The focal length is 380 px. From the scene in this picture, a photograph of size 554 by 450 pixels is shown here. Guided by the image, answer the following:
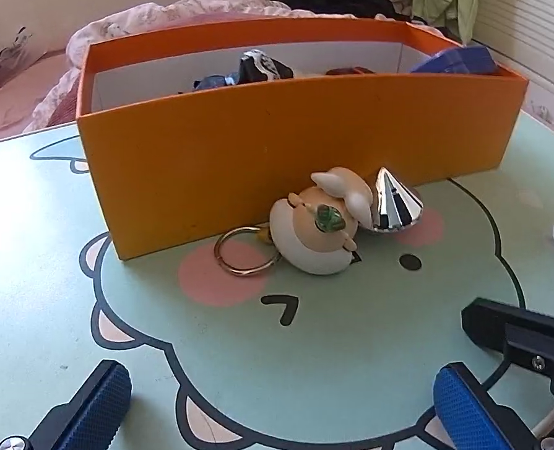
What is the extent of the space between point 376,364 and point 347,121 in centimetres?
9.8

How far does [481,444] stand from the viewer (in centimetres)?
7.0

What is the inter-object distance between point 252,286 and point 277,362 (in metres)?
0.03

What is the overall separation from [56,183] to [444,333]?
0.714 ft

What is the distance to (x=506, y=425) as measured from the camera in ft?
0.21

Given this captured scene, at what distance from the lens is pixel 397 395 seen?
0.360 ft

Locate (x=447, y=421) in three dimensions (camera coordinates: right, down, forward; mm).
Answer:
(50, 57, 93)

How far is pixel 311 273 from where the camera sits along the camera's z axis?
5.70 inches

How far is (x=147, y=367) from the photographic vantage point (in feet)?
0.38

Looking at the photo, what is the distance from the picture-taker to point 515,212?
0.19 meters

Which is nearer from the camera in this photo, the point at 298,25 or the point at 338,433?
the point at 338,433

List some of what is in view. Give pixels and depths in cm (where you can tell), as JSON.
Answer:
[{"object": "shiny silver cone", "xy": [397, 211], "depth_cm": 14.9}, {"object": "orange box", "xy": [295, 143], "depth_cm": 15.5}, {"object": "gold ring", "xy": [246, 251]}, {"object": "mint-green cartoon lap table", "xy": [4, 341], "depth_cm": 11.8}, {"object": "cream figurine keychain", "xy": [320, 236], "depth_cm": 13.2}, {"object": "dark blue case", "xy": [459, 62], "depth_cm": 17.3}]

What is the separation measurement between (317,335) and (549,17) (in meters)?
1.17

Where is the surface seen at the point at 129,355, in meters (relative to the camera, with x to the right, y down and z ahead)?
(-0.051, 0.044, 0.119)

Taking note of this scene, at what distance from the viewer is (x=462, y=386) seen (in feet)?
0.29

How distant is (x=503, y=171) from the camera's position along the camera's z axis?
22.2 centimetres

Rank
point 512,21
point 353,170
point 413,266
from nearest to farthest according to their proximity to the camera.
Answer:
point 413,266 → point 353,170 → point 512,21

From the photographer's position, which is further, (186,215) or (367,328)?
(186,215)
